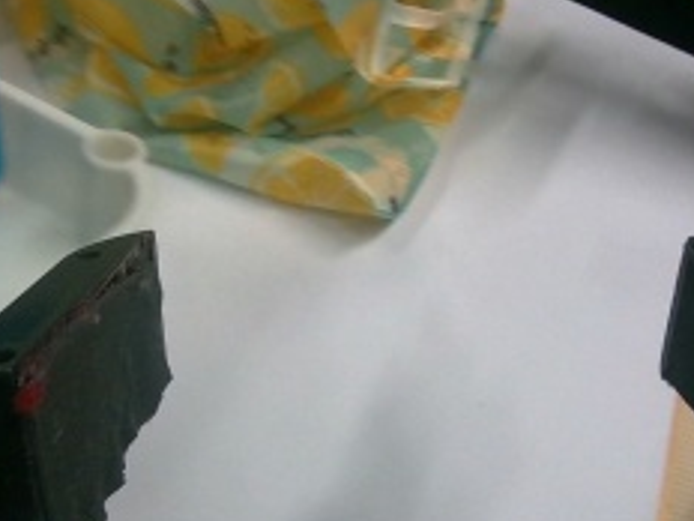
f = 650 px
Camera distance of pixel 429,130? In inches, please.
Roughly 10.2 in.
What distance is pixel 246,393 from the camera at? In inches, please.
7.2 in or so.
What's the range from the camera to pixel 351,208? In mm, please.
Its depth is about 227 mm.
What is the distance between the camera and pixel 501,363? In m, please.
It's 0.214 m away.
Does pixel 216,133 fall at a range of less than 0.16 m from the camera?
no
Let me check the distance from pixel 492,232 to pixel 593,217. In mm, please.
My estimate is 58 mm.
